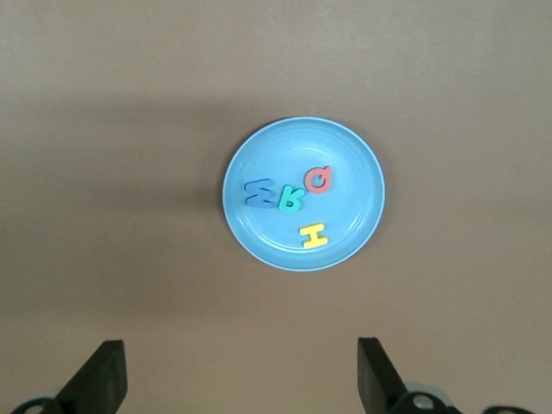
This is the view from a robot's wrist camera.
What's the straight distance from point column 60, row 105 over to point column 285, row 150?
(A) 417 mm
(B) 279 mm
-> (B)
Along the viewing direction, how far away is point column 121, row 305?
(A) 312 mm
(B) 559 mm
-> (B)
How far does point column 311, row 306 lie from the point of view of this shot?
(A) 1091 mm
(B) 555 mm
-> (B)
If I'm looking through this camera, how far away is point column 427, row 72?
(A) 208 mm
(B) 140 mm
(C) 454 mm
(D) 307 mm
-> (C)
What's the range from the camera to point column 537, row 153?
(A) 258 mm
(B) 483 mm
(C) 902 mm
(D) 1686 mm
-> (B)
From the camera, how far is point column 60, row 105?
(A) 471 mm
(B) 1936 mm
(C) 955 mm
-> (A)
